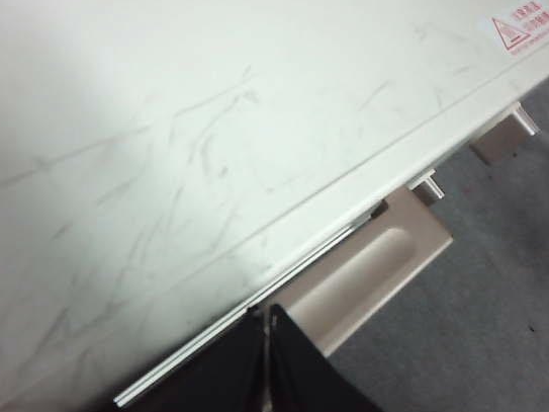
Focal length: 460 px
Of the spot at <535, 45> and the spot at <457, 323>, the one with the larger depth is the spot at <457, 323>.
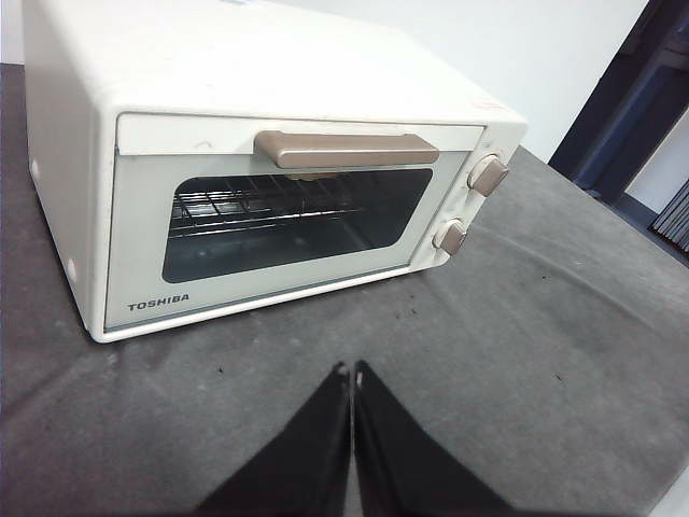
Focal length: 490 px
Of the spot at <298, 436> and the spot at <46, 301>, the one with the larger depth is the spot at <46, 301>.
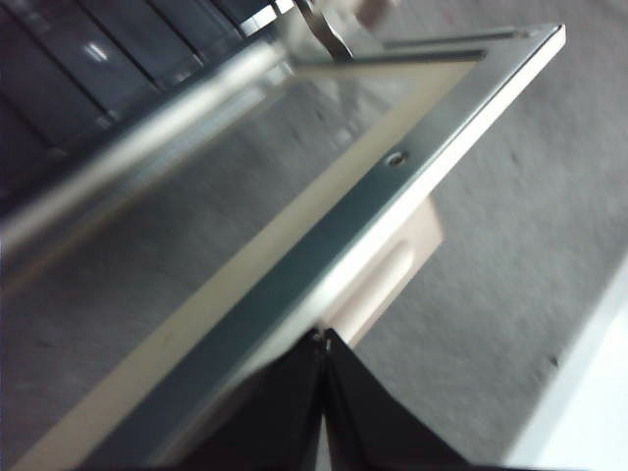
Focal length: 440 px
Of the spot at <126, 340> and the spot at <500, 143>, the one with the larger depth is the spot at <500, 143>.
